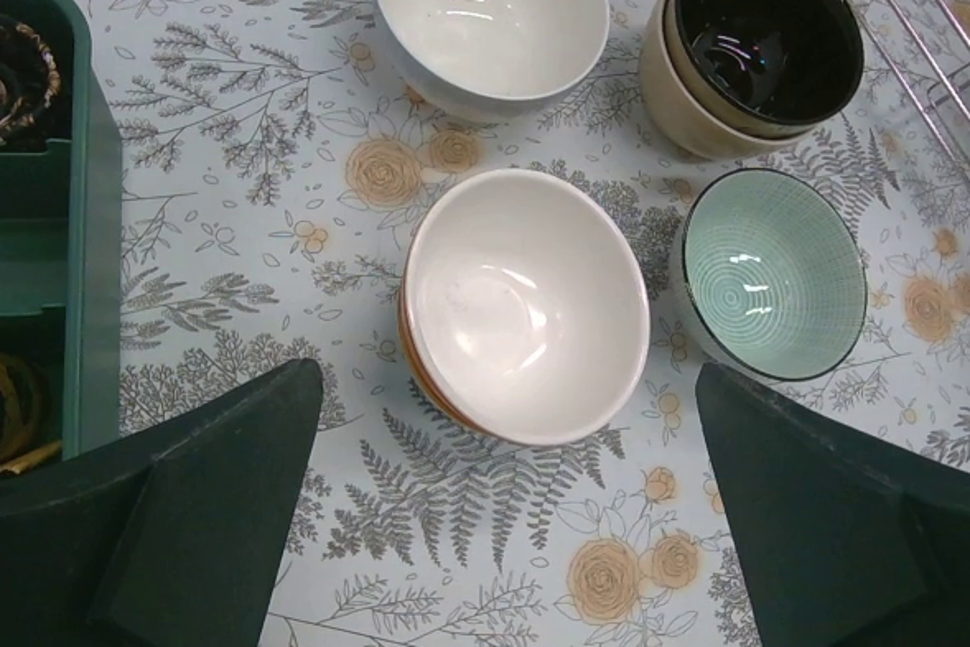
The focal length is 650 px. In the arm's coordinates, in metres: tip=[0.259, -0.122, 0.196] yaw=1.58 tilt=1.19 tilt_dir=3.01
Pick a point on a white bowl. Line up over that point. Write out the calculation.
White bowl: pixel (524, 305)
Going straight down, the gripper lands at: (394, 436)
Offset right in the picture ≈ 0.057 m
Offset up in the picture ≈ 0.062 m
Picture right, in the arm's axes = (cos(yaw), sin(yaw)) = (cos(1.58), sin(1.58)) = (-0.009, 1.000)
Picture up, in the arm's axes = (-sin(yaw), cos(yaw)) = (-1.000, -0.009)
Move = offset right × picture right + offset up × picture up = 0.057 × (-0.009, 1.000) + 0.062 × (-1.000, -0.009) = (-0.063, 0.056) m
New position = tip + move = (0.259, -0.122) + (-0.063, 0.056) = (0.196, -0.066) m
Length of the move = √((-0.063)² + 0.056²) = 0.084 m
Lined up before the move (within 0.02 m)? 0.084 ≥ 0.02, so no
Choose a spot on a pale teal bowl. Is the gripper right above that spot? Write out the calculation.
Pale teal bowl: pixel (771, 272)
Going straight down, the gripper lands at: (394, 436)
Offset right in the picture ≈ 0.205 m
Offset up in the picture ≈ 0.095 m
Picture right, in the arm's axes = (cos(yaw), sin(yaw)) = (cos(1.58), sin(1.58)) = (-0.009, 1.000)
Picture up, in the arm's axes = (-sin(yaw), cos(yaw)) = (-1.000, -0.009)
Move = offset right × picture right + offset up × picture up = 0.205 × (-0.009, 1.000) + 0.095 × (-1.000, -0.009) = (-0.097, 0.204) m
New position = tip + move = (0.259, -0.122) + (-0.097, 0.204) = (0.162, 0.082) m
Length of the move = √((-0.097)² + 0.204²) = 0.226 m
Lined up (within 0.02 m)? 0.226 ≥ 0.02, so no
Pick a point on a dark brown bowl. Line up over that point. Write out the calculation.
Dark brown bowl: pixel (768, 30)
Going straight down, the gripper lands at: (394, 436)
Offset right in the picture ≈ 0.193 m
Offset up in the picture ≈ 0.231 m
Picture right, in the arm's axes = (cos(yaw), sin(yaw)) = (cos(1.58), sin(1.58)) = (-0.009, 1.000)
Picture up, in the arm's axes = (-sin(yaw), cos(yaw)) = (-1.000, -0.009)
Move = offset right × picture right + offset up × picture up = 0.193 × (-0.009, 1.000) + 0.231 × (-1.000, -0.009) = (-0.233, 0.191) m
New position = tip + move = (0.259, -0.122) + (-0.233, 0.191) = (0.026, 0.069) m
Length of the move = √((-0.233)² + 0.191²) = 0.301 m
Lined up before the move (within 0.02 m)? 0.301 ≥ 0.02, so no
